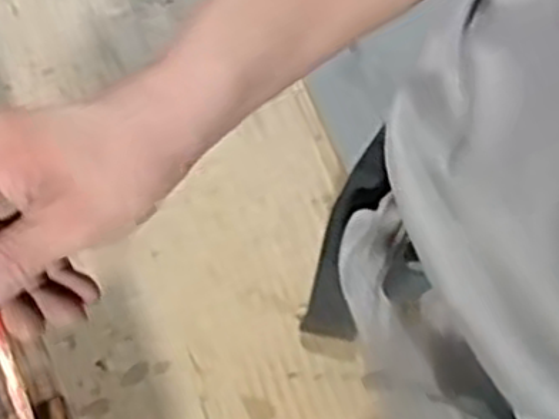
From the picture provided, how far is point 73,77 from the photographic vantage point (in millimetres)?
691

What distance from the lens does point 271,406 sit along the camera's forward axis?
21.76 inches

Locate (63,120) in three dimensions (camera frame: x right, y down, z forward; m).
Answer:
(-0.088, -0.036, 0.392)

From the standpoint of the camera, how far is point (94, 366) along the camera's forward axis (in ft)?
1.850

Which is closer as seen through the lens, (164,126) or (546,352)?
(546,352)

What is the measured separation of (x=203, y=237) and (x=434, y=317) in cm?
23.6

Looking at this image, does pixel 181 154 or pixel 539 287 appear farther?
pixel 181 154

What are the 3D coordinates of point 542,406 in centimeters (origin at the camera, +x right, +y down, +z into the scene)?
(8.5, 6.5, 32.6)

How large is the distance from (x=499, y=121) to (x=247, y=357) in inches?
10.55

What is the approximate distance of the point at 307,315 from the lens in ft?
1.921

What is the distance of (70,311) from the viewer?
1.371ft

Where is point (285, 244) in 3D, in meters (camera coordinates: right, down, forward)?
(0.004, 0.022, 0.620)

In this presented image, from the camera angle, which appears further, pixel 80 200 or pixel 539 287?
pixel 80 200

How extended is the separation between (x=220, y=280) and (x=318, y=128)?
134mm

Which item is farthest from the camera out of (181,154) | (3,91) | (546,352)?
(3,91)

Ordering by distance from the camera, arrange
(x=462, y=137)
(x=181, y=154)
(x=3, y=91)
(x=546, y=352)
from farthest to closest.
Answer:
(x=3, y=91) > (x=181, y=154) > (x=462, y=137) > (x=546, y=352)

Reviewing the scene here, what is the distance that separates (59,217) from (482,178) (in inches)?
6.36

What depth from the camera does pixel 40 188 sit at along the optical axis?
1.252ft

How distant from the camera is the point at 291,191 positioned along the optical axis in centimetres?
64.2

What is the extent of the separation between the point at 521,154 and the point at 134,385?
0.968 feet

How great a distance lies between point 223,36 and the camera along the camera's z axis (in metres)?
0.414

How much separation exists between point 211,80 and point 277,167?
239mm

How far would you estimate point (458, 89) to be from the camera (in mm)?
366
